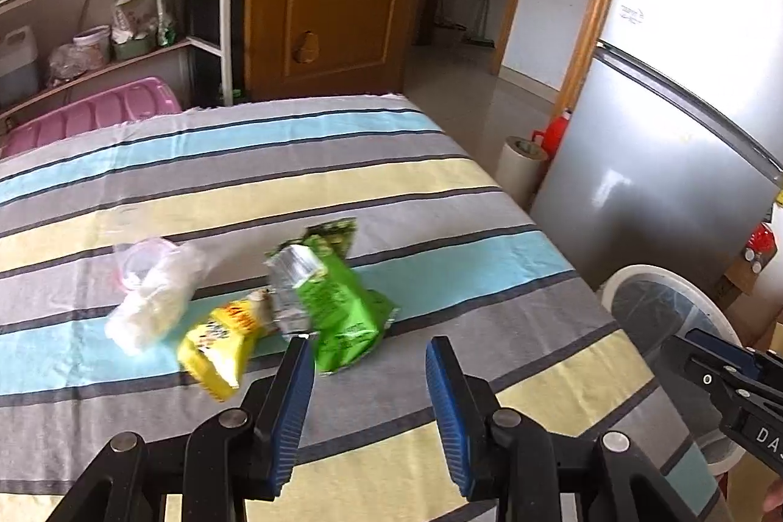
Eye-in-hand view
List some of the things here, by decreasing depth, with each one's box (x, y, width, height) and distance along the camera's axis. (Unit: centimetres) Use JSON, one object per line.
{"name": "clear plastic container", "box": [73, 25, 38, 42], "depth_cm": 75.5}
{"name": "white trash can", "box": [598, 265, 147, 211], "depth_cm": 35.2}
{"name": "clear plastic container", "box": [115, 237, 62, 55], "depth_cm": 20.4}
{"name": "green snack bag", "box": [270, 235, 125, 138], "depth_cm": 17.6}
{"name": "clear plastic bag", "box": [105, 242, 104, 114], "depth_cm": 15.9}
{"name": "yellow snack wrapper", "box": [177, 291, 94, 110], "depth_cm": 15.6}

